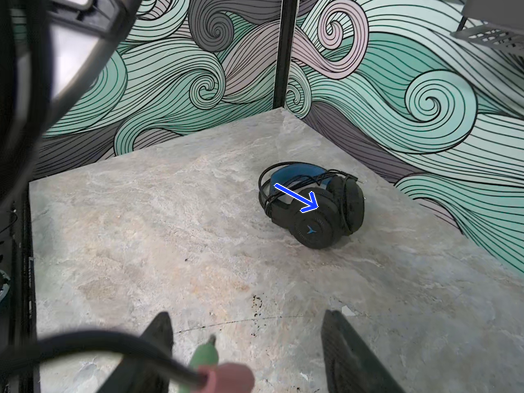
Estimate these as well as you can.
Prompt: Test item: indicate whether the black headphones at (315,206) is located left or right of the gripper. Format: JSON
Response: {"answer": "right"}

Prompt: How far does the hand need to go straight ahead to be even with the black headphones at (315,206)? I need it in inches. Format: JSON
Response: {"answer_in": 12.6}

